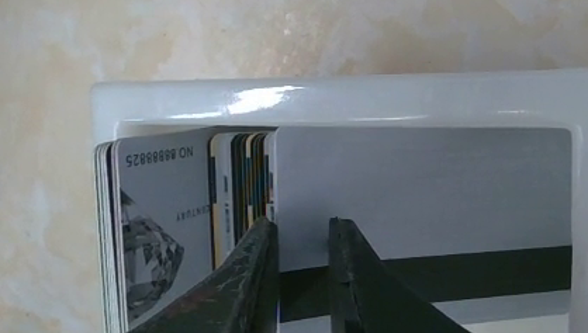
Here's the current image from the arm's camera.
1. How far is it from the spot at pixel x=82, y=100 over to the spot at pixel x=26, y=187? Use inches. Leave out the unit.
2.1
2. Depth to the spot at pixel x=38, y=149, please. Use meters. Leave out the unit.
0.272
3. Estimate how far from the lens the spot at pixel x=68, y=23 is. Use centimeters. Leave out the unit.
25.6
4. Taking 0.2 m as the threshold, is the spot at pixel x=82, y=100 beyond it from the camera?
yes
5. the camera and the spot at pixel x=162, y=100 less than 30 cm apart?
yes
